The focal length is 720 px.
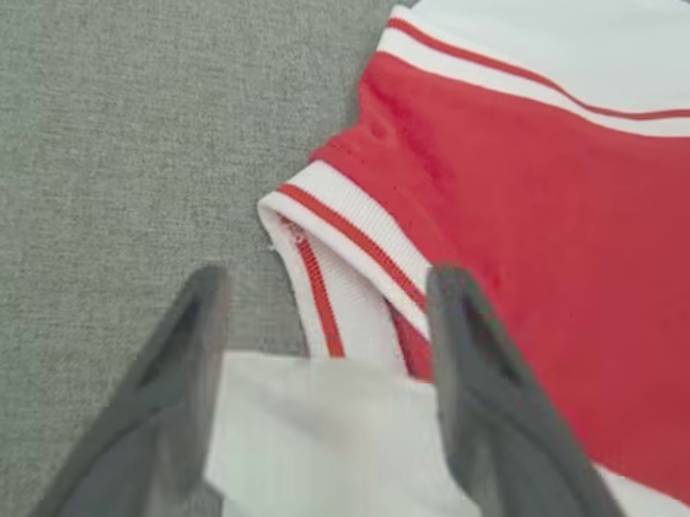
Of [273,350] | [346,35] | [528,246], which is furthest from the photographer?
[346,35]

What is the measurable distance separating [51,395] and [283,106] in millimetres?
95

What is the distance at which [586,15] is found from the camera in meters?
0.246

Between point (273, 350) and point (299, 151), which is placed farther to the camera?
point (299, 151)

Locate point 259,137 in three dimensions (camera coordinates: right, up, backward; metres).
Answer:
(-0.023, 0.032, -0.186)

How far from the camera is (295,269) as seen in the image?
16.8 centimetres

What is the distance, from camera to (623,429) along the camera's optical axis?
0.558ft

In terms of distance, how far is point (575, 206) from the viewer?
0.628 feet

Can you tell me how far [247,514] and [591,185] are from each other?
12.4 cm

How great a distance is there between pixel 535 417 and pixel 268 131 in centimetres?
12.5

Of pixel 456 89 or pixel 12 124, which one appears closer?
pixel 12 124

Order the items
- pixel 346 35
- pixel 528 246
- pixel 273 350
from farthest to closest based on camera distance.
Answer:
pixel 346 35 → pixel 528 246 → pixel 273 350

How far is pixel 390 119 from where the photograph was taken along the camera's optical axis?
0.188 metres

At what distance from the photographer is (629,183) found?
0.657 ft

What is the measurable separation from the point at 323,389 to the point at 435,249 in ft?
0.152

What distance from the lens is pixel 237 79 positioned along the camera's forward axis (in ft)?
0.634

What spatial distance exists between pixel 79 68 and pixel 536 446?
15.3cm

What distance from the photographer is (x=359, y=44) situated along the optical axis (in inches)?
8.32

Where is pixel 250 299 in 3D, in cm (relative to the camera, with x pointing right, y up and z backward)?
(-2.2, -1.0, -16.6)

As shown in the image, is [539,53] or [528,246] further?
[539,53]

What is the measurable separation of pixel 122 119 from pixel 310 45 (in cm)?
6.1

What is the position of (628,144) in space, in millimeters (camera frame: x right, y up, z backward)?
(82, 33, -208)

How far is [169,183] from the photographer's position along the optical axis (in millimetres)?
173
